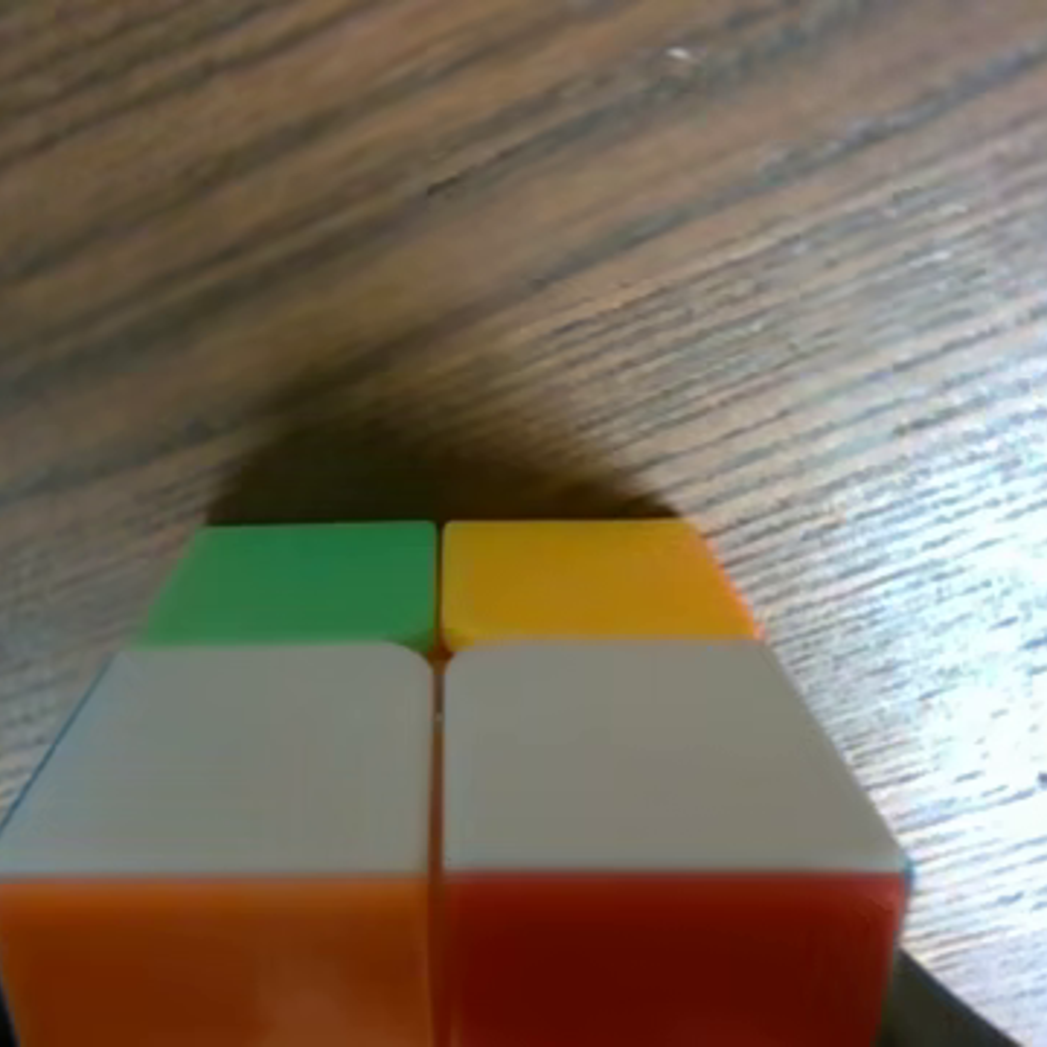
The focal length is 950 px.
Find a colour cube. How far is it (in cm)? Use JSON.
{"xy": [591, 868], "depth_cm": 5.3}
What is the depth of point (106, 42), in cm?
8.0
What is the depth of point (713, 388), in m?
0.09
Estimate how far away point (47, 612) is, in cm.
10.0
